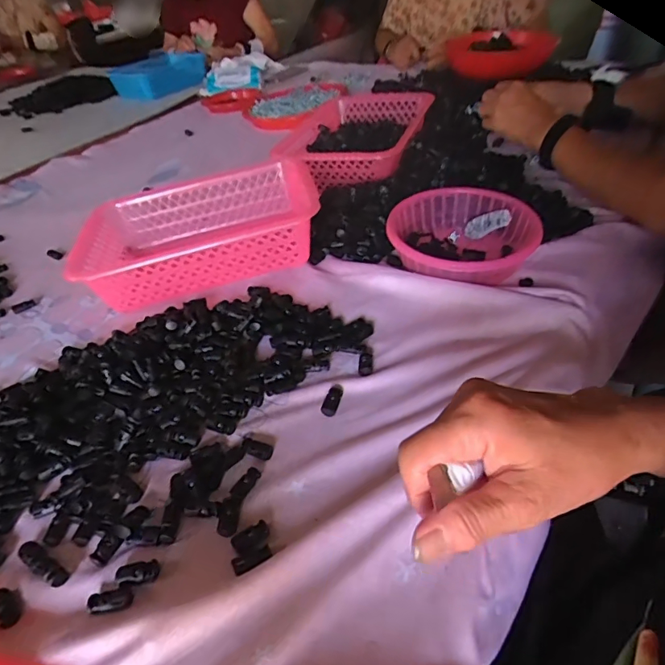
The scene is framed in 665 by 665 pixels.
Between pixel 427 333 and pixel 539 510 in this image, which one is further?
pixel 427 333

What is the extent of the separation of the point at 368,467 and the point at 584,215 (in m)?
0.439

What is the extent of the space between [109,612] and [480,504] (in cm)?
25.7

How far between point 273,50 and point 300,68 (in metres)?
0.333

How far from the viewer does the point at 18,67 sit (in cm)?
190.0

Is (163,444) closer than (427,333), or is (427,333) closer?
(163,444)

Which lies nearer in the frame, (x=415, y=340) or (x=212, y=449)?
(x=212, y=449)

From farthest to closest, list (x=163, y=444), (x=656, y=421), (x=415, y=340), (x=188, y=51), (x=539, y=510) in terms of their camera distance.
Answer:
(x=188, y=51) > (x=415, y=340) > (x=163, y=444) > (x=656, y=421) > (x=539, y=510)

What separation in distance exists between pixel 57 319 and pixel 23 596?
1.175 feet

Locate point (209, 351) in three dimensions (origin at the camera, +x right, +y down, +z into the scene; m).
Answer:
(-0.130, 0.020, 0.502)

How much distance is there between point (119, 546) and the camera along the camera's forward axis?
352 millimetres

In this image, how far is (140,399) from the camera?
1.518ft

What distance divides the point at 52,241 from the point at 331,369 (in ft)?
1.835

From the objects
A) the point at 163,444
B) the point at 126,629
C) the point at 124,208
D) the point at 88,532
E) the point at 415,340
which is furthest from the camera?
the point at 124,208

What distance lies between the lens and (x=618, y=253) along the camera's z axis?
54.8 centimetres

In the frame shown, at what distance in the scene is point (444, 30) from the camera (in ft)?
3.787

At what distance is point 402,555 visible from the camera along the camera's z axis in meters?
0.321

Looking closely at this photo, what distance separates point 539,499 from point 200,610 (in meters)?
0.224

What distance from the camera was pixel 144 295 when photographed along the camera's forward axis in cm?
56.9

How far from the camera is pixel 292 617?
0.983 feet

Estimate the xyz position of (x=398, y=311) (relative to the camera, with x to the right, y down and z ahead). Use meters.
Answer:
(0.072, -0.023, 0.517)

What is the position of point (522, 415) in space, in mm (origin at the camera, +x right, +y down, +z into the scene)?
(95, 42, 239)

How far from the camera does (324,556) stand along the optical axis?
321mm
